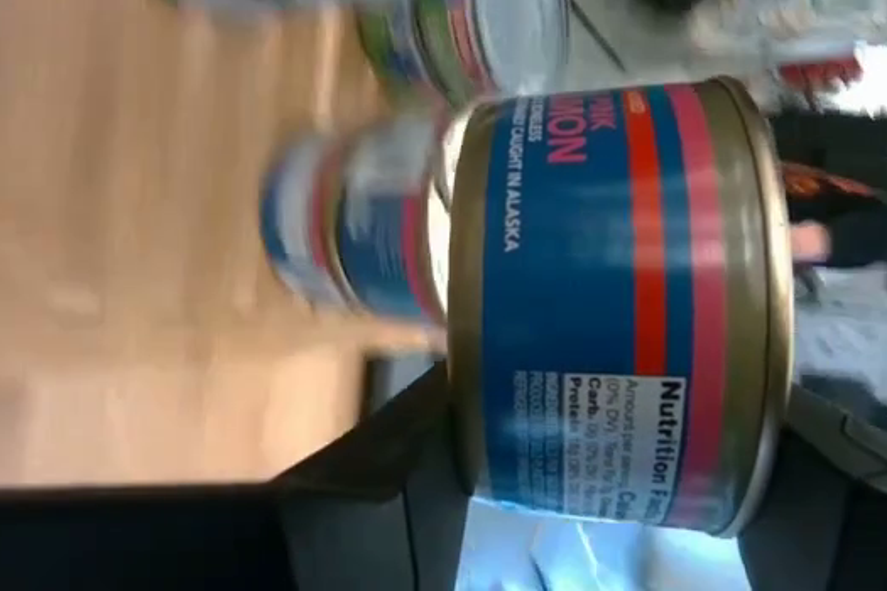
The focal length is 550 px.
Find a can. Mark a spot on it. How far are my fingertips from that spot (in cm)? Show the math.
Where the fingertips would meet: pixel (578, 382), depth ≈ 10.9 cm
Can: pixel (614, 304), depth ≈ 7.4 cm
Forward = object depth - fingertip depth = 7.4 - 10.9 = -3.5 cm
Right of the fingertips ≈ 0.1 cm
Down from the fingertips ≈ -1.6 cm
Straight-line distance = √(forward² + right² + down²) = √((-3.5)² + 0.1² + (-1.6)²) = 3.8 cm
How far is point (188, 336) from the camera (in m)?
0.19
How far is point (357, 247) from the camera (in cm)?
18.0
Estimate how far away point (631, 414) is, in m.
0.08
